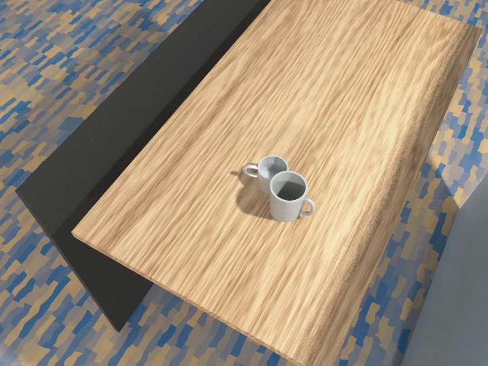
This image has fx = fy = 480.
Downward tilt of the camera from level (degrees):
57
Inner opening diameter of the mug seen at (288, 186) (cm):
7
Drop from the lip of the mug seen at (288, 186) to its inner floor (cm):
10
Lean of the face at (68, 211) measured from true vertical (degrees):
0
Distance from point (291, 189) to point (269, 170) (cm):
10
